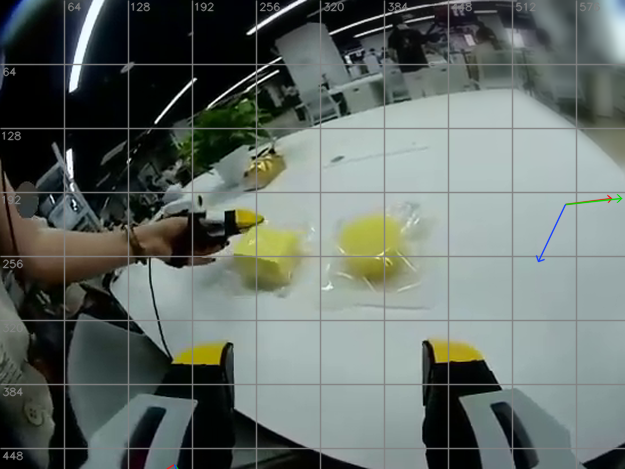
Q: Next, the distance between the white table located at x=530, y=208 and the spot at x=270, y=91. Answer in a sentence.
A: Taking depth into account, the white table located at x=530, y=208 and the spot at x=270, y=91 are 219 inches apart.
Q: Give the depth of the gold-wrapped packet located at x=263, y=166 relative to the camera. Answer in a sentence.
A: From where the picture was taken, the gold-wrapped packet located at x=263, y=166 is about 29 inches away.
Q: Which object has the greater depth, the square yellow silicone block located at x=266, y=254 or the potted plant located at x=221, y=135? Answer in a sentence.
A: Ranking the square yellow silicone block located at x=266, y=254 and the potted plant located at x=221, y=135 by depth, the farther comes out as the potted plant.
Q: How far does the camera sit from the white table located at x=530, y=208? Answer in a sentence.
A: The distance from the camera to the white table located at x=530, y=208 is 9 inches.
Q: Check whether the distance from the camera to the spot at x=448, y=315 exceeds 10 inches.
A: no
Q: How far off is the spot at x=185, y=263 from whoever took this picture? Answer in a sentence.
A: The z-distance from the camera to the spot at x=185, y=263 is 15 inches.
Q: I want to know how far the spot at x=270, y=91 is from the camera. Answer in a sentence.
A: The range from the camera to the spot at x=270, y=91 is 183 inches.
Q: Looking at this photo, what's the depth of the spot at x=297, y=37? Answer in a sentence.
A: The spot at x=297, y=37 has a depth from the camera of 153 inches.
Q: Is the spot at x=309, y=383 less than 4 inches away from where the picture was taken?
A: no
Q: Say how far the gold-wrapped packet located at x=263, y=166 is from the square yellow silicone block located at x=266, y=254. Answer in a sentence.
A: The distance separating the gold-wrapped packet located at x=263, y=166 and the square yellow silicone block located at x=266, y=254 is roughly 18 inches.
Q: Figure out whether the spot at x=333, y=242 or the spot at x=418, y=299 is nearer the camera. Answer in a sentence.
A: Of the spot at x=418, y=299 and the spot at x=333, y=242, nearest the camera position is the spot at x=418, y=299.
